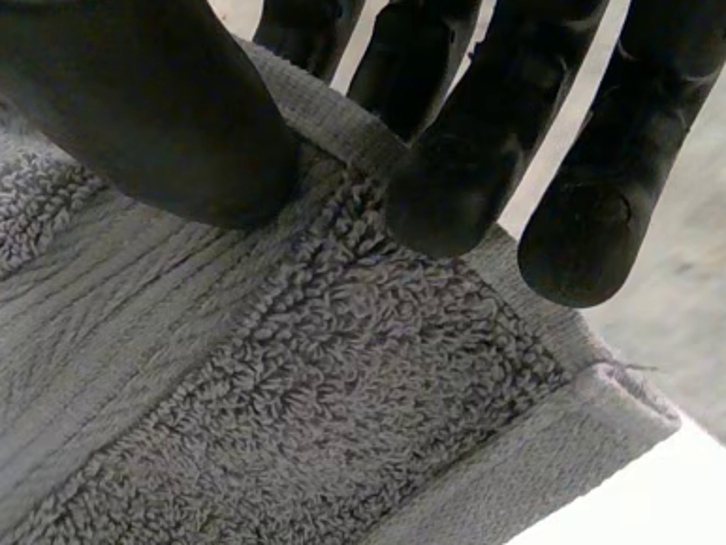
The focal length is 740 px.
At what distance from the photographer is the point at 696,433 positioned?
0.67 meters

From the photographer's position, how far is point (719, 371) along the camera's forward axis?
679 mm

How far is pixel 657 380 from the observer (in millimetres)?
704

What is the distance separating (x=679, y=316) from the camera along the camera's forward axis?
2.236 feet

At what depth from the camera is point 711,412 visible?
0.69m

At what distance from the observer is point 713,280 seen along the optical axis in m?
0.66

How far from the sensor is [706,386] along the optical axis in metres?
0.69
